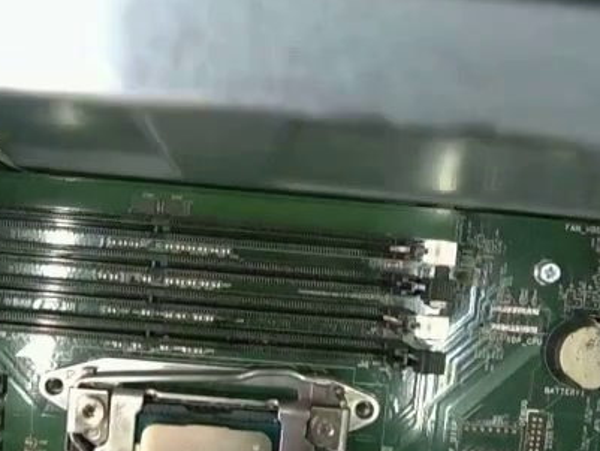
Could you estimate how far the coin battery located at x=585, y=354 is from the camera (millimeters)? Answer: 187 millimeters.
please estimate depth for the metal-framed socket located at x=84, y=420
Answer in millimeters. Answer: 167 millimeters.
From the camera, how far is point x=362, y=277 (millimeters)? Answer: 182 millimeters.
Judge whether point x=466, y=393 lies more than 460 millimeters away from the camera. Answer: No.
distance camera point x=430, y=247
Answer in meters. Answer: 0.17 meters.
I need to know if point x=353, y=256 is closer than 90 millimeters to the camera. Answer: No.
